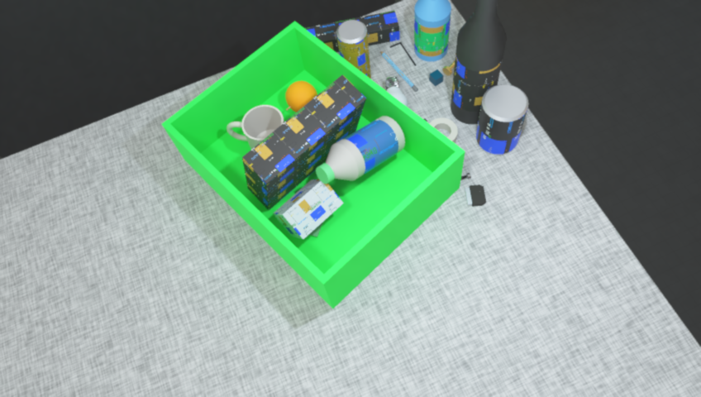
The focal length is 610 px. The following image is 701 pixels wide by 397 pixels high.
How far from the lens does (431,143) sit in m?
0.982

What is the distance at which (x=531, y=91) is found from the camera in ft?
7.068

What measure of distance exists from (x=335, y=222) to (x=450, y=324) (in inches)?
10.03

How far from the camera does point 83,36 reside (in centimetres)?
131.1

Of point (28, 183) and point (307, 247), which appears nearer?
point (307, 247)

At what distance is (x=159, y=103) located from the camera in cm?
118.4

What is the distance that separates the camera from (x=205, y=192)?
1.084 meters

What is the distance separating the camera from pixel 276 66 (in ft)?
3.666

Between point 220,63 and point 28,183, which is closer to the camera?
point 28,183

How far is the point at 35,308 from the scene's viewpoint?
101.1cm

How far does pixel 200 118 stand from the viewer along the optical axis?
1.057 m

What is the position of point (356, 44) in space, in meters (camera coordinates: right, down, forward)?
(0.011, -0.265, 1.046)

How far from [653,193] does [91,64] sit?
5.496 feet

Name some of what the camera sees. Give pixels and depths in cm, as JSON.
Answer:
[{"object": "plug", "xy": [475, 195], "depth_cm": 102.2}, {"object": "bottle", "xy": [362, 150], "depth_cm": 96.0}, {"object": "cube", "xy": [436, 78], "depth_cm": 113.0}, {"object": "box", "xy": [302, 142], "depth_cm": 91.9}]

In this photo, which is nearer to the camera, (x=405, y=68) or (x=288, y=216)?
(x=288, y=216)

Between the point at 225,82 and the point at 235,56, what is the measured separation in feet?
1.739

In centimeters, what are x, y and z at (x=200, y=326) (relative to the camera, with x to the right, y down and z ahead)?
(-24.0, 20.4, 97.2)

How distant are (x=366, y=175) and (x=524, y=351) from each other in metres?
0.388
